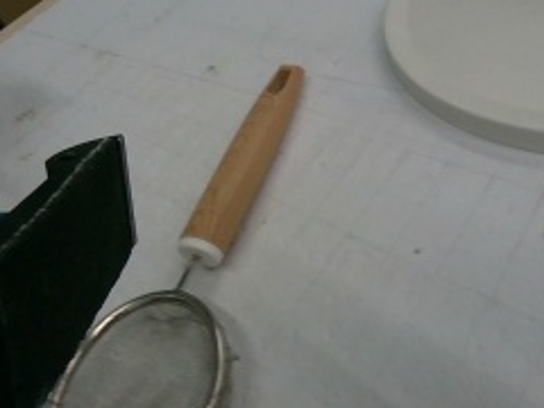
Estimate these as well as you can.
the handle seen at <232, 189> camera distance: 21cm
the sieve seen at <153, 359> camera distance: 19cm
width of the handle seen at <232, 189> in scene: 2cm
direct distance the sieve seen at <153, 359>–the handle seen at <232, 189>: 7cm
